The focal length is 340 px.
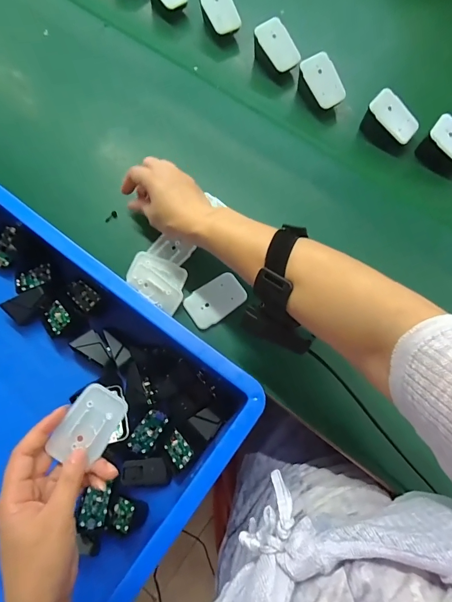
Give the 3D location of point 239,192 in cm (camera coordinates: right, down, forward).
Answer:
(1.9, -15.2, 47.6)

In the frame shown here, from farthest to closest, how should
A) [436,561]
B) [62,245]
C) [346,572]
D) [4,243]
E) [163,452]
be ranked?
[4,243]
[163,452]
[62,245]
[346,572]
[436,561]

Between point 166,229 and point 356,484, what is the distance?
1.132 ft

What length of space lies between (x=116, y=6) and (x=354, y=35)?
46.0 centimetres

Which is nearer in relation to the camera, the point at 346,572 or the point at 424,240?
the point at 346,572

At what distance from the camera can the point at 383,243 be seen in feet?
1.48

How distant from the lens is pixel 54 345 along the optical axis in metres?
0.50

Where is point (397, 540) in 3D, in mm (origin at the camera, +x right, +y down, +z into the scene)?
(100, 139, 198)

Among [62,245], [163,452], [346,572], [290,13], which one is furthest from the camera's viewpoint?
[290,13]

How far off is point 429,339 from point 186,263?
274 millimetres

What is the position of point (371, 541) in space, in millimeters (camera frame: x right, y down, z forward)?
(89, 146, 207)

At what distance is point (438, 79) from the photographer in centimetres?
59.5

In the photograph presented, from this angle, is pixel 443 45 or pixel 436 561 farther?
pixel 443 45

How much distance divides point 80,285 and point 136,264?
6.47 inches

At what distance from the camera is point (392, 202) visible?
43.7 cm

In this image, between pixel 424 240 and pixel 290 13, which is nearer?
pixel 424 240

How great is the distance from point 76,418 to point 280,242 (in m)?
0.24

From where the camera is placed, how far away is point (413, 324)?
0.23m

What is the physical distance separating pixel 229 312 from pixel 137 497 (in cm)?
27.1

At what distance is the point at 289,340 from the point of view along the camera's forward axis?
318 millimetres

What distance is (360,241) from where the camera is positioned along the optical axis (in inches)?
18.14

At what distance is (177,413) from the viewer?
18.55 inches

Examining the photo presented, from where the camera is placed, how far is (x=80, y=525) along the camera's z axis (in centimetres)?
40.0
